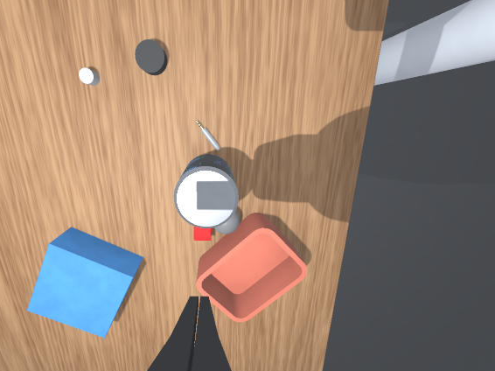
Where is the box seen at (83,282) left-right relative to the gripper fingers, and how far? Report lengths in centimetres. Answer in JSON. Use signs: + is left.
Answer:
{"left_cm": 19.1}
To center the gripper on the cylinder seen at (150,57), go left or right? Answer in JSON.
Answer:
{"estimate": "left"}
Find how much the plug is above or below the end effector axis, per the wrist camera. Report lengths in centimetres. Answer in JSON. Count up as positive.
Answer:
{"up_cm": 6.3}
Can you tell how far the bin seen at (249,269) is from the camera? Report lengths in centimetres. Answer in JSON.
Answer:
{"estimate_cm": 44.2}
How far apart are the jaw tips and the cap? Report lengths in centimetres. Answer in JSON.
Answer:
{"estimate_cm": 32.8}
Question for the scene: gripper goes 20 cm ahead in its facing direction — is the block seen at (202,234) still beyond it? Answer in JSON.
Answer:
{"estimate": true}
